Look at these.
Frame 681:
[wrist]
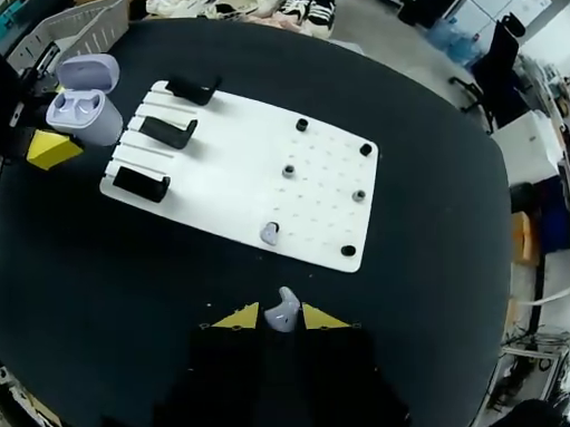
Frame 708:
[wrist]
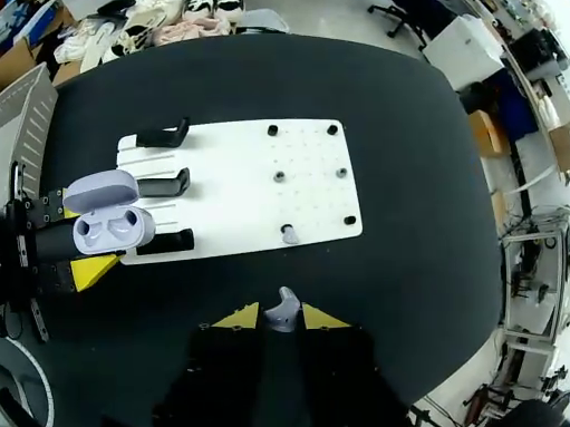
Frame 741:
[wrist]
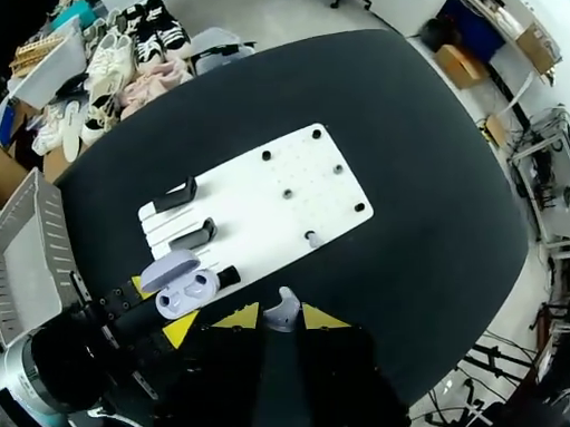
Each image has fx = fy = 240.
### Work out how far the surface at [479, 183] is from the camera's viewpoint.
35.7 cm

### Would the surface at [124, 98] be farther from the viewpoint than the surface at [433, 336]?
yep

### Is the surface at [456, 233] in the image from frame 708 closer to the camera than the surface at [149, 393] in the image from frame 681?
nope

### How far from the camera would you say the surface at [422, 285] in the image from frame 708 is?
31.0 cm

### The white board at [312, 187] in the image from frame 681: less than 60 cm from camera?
yep

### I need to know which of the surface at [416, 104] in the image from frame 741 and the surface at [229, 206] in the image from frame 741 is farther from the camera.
the surface at [416, 104] in the image from frame 741

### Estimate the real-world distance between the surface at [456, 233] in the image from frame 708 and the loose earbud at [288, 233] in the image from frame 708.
32.4 cm

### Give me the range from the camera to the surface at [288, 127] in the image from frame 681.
25.5 cm

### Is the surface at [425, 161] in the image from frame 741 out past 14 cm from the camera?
yep

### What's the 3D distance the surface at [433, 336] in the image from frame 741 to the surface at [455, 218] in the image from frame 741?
20.7 cm

